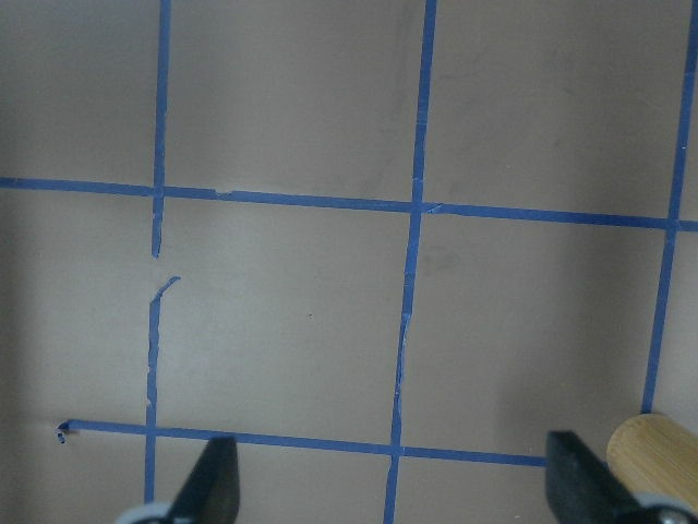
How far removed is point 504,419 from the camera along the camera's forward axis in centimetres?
49.0

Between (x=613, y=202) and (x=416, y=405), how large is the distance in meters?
0.265

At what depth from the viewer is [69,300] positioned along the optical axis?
1.626 ft

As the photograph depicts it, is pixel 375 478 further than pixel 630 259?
Yes

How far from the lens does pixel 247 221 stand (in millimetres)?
481

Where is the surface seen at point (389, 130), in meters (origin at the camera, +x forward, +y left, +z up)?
(0.467, -0.036, 0.121)

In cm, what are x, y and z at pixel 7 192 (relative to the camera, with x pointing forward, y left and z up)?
(48.7, 33.2, 6.7)

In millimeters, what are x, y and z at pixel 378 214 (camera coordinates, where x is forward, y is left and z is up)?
(475, -26, 45)

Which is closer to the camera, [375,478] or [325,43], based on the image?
[325,43]

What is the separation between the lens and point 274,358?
19.42 inches

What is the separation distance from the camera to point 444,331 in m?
0.484

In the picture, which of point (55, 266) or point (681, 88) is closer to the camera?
point (681, 88)

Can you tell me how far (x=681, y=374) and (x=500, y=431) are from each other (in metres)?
0.179

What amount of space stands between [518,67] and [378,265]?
0.219 metres

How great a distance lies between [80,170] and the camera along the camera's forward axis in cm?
48.2

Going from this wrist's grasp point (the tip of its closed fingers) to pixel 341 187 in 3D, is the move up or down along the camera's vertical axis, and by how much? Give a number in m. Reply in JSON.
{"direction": "up", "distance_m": 0.128}

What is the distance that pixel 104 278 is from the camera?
492 mm

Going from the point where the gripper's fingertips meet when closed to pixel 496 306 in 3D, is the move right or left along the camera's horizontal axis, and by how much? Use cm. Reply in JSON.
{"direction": "right", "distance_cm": 12.6}

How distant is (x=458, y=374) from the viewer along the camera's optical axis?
48.8 cm

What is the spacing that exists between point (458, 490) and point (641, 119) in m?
0.389

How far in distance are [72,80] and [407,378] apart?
423mm

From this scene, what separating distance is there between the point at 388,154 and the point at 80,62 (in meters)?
0.300

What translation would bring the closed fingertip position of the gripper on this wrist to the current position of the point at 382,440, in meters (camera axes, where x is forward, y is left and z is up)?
(0.337, -0.019, -0.117)

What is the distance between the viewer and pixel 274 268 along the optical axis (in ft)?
1.588

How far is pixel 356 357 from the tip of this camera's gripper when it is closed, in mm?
332
